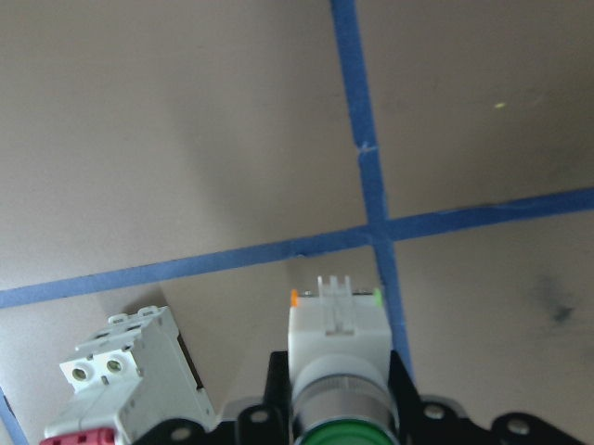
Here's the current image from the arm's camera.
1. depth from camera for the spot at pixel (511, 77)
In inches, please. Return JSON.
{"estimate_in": 6.9}
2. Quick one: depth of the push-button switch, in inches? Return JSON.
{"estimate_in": 5.1}
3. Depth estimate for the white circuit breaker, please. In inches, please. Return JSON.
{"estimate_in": 7.4}
